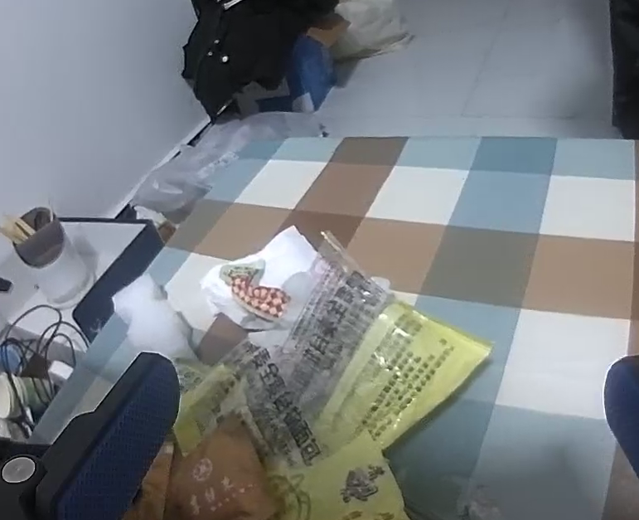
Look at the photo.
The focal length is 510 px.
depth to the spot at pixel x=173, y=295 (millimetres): 369
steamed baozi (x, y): Steamed baozi not visible
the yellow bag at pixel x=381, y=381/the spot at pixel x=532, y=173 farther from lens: spot at pixel x=532, y=173
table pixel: x=588, y=232
